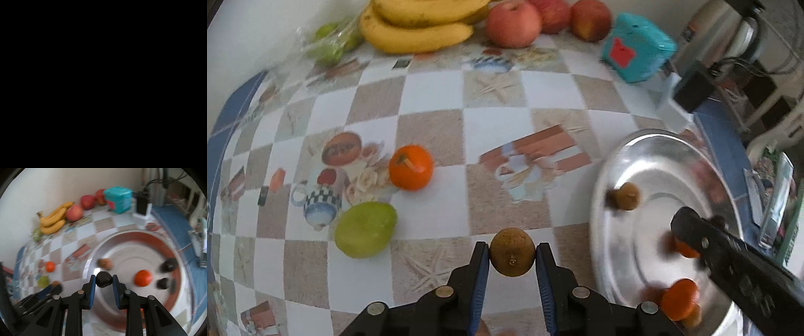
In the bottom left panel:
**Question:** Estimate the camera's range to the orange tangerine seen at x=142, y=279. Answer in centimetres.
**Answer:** Approx. 13.5 cm.

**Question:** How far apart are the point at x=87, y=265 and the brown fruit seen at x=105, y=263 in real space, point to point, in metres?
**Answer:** Approx. 0.041 m.

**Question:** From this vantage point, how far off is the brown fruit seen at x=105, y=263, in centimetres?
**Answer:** Approx. 17.6 cm.

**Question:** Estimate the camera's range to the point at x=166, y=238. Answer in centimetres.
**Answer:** Approx. 18.0 cm.

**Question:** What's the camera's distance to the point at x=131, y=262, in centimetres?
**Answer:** Approx. 18.4 cm.

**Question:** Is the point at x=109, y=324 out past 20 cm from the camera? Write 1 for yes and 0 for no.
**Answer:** 0

